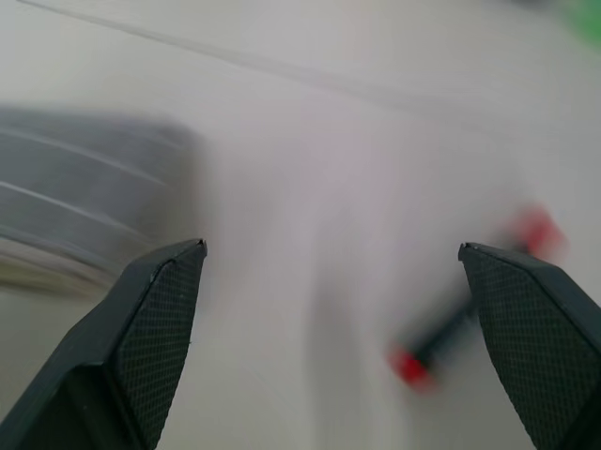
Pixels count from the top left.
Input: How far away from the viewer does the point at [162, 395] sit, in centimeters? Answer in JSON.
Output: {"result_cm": 7.0}
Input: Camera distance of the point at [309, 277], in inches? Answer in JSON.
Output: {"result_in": 6.9}
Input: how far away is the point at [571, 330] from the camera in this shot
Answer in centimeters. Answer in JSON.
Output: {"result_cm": 6.1}
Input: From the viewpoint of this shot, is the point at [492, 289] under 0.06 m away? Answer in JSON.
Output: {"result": false}
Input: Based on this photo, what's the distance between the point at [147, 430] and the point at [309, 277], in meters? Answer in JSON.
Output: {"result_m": 0.115}
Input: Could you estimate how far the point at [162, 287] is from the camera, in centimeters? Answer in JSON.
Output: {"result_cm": 7.1}
